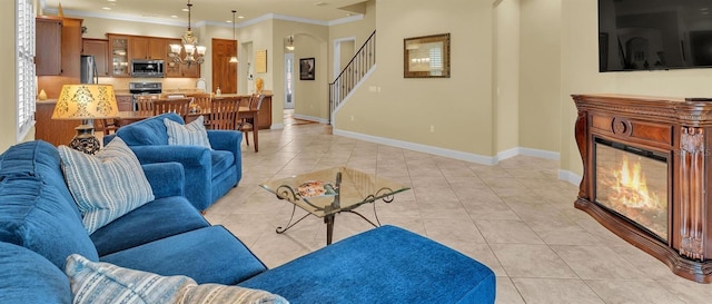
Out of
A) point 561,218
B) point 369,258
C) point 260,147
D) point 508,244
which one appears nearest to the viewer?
point 369,258

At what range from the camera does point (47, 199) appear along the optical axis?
1.49 m

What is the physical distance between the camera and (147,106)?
20.7 ft

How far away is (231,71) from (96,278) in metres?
11.5

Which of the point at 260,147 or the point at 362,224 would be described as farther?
the point at 260,147

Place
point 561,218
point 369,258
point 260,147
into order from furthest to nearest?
point 260,147 → point 561,218 → point 369,258

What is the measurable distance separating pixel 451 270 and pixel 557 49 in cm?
594

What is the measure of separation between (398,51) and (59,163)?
20.7 feet

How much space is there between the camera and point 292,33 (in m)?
10.5

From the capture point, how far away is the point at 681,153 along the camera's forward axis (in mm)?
2615

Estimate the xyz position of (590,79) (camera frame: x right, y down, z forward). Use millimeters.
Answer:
(2500, -772, 4445)

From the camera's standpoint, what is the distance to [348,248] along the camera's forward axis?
5.51ft

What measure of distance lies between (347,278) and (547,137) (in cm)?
618

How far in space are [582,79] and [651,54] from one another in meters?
1.16

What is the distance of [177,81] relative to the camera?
11.5m

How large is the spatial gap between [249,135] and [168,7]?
336 centimetres

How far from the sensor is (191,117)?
6.16m

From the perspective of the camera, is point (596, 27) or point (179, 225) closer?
point (179, 225)

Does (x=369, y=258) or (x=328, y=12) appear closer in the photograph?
(x=369, y=258)

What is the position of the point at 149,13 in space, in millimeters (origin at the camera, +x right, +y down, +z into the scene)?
(-5068, -3388, 10227)

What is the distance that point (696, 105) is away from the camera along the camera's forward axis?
2449 mm

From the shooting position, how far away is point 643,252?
2.90 m

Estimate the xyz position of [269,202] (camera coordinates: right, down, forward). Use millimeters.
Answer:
(-866, 503, 4184)
